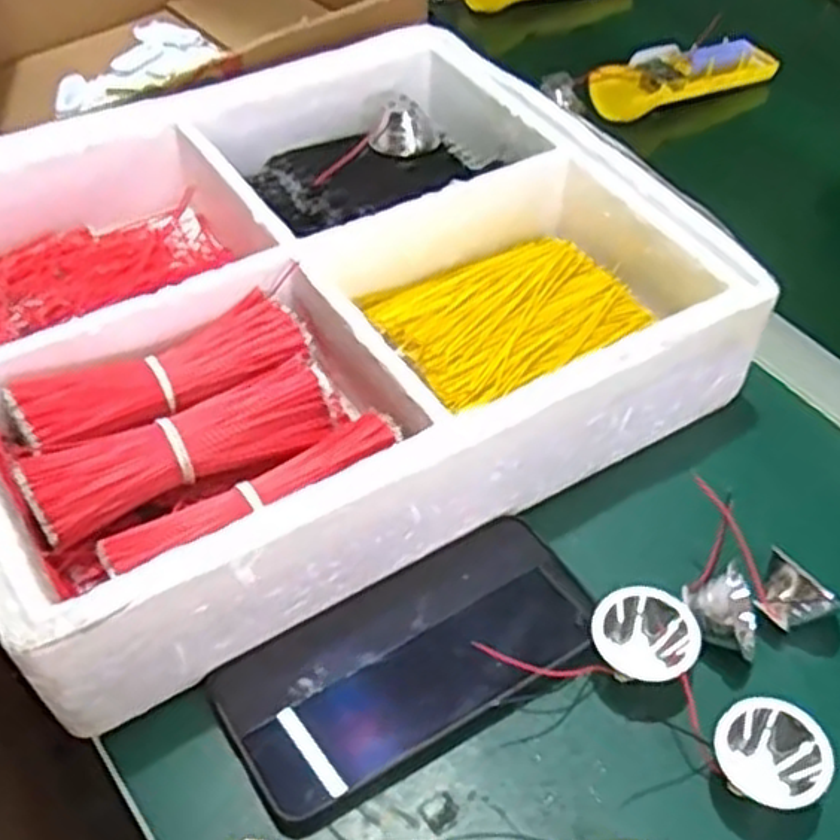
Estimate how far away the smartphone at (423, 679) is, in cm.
41.3
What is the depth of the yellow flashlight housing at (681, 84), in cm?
72.3
